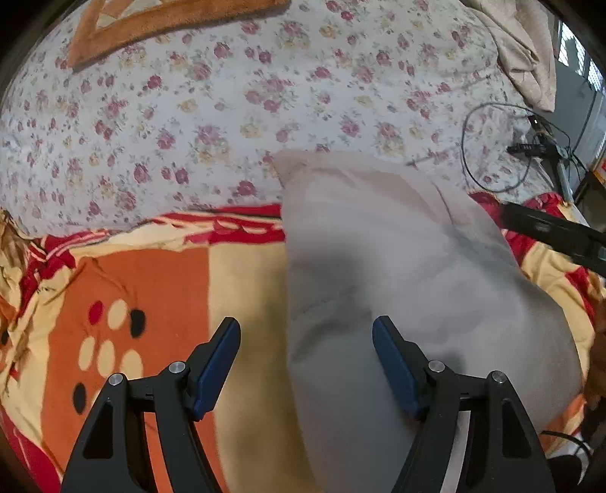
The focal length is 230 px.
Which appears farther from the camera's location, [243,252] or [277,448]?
[243,252]

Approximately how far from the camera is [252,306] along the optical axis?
0.206m

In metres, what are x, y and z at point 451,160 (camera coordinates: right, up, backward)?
(0.263, 0.178, -0.338)

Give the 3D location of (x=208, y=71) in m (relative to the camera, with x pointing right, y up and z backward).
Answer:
(-0.141, 0.268, -0.232)

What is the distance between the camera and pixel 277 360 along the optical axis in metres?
0.173

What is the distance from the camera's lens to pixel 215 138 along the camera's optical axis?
26.2 cm

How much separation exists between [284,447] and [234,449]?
3.6 cm

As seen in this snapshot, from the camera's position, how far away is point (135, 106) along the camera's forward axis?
217 mm

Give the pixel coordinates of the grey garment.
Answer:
(398, 273)

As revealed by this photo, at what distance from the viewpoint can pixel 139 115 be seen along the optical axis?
0.733 ft

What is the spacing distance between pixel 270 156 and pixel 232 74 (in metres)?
0.146

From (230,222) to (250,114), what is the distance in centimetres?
15.0

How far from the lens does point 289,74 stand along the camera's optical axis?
0.265m

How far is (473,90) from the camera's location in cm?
30.3

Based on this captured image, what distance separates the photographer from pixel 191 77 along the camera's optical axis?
8.97 inches

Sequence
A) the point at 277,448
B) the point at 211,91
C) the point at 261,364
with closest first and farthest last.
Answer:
the point at 277,448 → the point at 261,364 → the point at 211,91

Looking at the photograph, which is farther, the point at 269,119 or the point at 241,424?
the point at 269,119

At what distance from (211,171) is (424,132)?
1.119 ft
